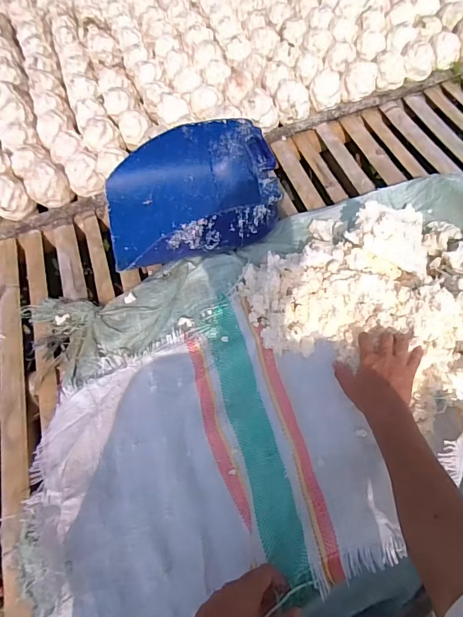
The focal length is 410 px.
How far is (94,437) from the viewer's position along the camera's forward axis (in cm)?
65.7

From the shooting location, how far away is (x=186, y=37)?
112.3cm

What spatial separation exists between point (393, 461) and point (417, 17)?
113.5 centimetres

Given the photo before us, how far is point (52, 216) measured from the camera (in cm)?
96.8

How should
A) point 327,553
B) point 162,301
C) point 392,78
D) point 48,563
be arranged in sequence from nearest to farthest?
point 327,553
point 48,563
point 162,301
point 392,78

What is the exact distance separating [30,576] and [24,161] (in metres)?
0.802

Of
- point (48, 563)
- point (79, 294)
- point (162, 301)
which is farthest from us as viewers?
point (79, 294)

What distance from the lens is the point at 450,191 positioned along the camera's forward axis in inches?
28.87

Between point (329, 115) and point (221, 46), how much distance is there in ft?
1.152

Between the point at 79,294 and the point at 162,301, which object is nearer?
the point at 162,301

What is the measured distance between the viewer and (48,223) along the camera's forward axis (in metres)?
0.962

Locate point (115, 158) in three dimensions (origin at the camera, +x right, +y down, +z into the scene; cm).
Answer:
(-24.6, -32.9, 94.6)

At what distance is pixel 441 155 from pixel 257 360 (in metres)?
0.638

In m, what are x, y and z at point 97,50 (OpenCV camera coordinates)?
(-0.338, -0.672, 1.137)

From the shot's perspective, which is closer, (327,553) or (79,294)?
(327,553)

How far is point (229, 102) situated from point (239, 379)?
2.205 feet

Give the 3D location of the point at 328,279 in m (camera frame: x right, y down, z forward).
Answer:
(0.170, -0.049, 0.679)

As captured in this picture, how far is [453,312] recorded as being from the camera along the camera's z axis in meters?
0.604

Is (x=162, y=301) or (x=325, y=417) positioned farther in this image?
(x=162, y=301)

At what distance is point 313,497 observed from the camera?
0.543 m

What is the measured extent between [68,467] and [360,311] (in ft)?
1.669

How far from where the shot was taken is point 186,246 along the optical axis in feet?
2.404

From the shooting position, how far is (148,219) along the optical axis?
87.8cm
